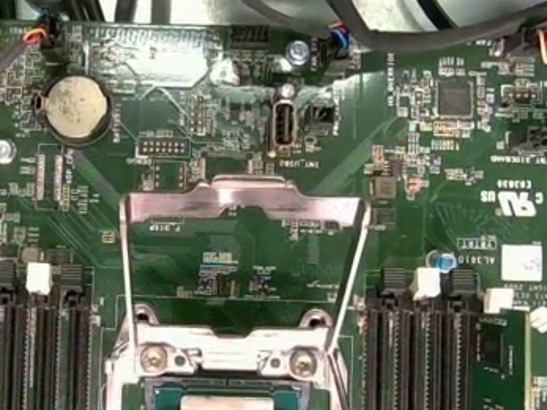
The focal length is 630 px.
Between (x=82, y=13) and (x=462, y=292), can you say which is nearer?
(x=462, y=292)

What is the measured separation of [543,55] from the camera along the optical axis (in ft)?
0.660

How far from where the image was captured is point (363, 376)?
20.0 centimetres

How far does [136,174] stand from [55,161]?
26 mm

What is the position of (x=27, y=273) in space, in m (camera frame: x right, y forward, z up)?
(-0.077, 0.188, -0.022)

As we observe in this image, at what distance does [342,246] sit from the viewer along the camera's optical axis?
0.205 metres

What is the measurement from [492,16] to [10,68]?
16.9 centimetres

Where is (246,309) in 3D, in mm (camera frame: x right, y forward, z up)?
(-9, 199, -34)

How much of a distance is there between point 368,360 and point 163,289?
69 millimetres

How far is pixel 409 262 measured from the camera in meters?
0.207

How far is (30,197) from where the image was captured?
7.64 inches

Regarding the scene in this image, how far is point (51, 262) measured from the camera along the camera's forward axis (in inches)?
7.55

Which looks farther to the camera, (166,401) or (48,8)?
(48,8)

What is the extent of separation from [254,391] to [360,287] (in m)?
0.047

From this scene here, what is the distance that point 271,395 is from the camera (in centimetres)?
19.1

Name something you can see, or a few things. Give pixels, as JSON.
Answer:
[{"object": "cpu cover", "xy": [241, 201]}]

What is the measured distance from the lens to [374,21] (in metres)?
0.229
